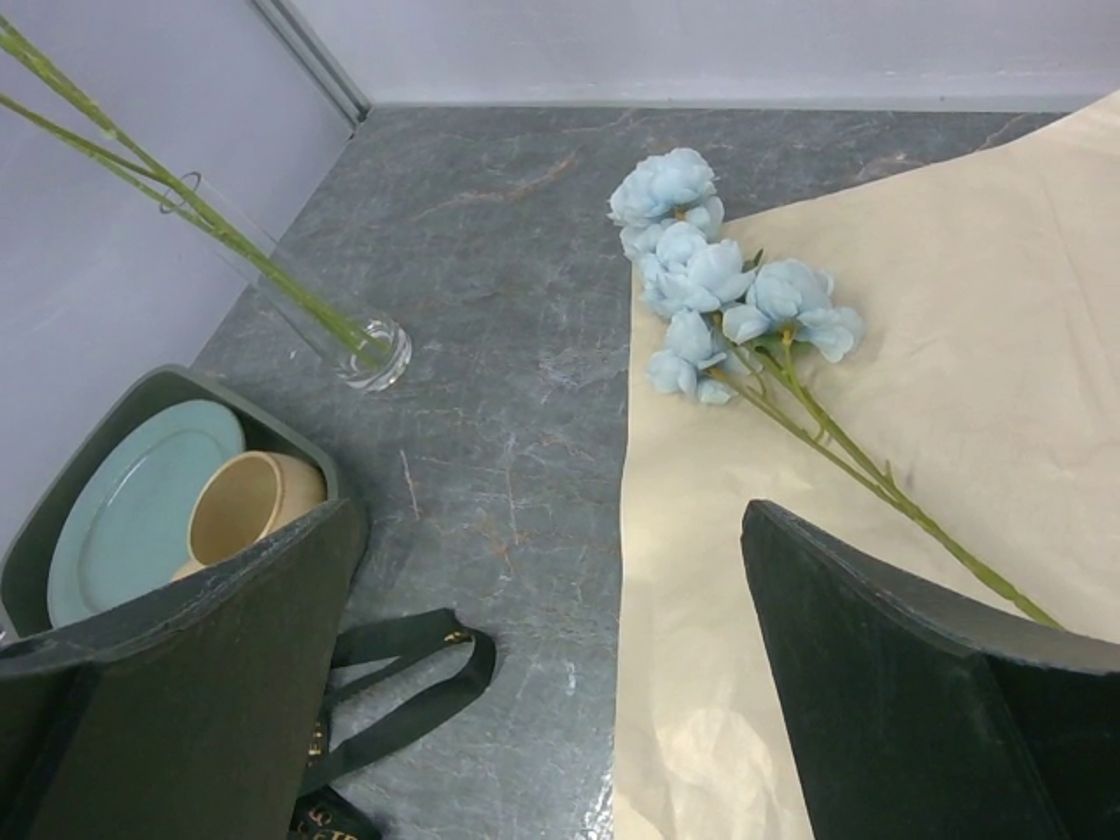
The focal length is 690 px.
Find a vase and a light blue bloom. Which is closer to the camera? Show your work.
Vase: pixel (359, 342), depth ≈ 56.4 cm
Light blue bloom: pixel (791, 296), depth ≈ 37.8 cm
Comparison: 37.8 < 56.4
Closer to the camera: light blue bloom
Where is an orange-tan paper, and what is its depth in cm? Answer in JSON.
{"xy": [977, 261], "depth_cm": 41.0}
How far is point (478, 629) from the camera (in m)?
0.44
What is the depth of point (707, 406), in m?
0.44
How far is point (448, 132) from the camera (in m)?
0.74
